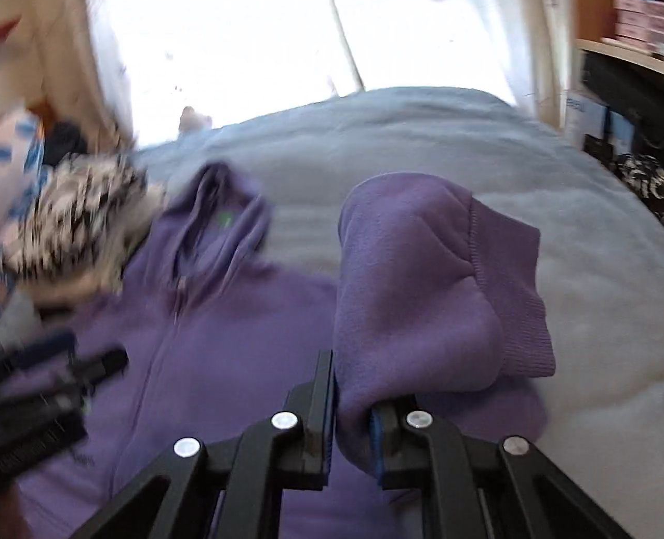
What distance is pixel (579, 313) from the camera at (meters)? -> 0.251 m.
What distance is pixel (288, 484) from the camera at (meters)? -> 0.064 m.
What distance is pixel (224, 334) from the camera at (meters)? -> 0.323 m.
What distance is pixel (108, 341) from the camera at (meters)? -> 0.348 m.
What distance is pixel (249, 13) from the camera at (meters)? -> 0.881 m.
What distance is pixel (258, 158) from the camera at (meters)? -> 0.664 m.
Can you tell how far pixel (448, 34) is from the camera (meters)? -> 0.837 m.
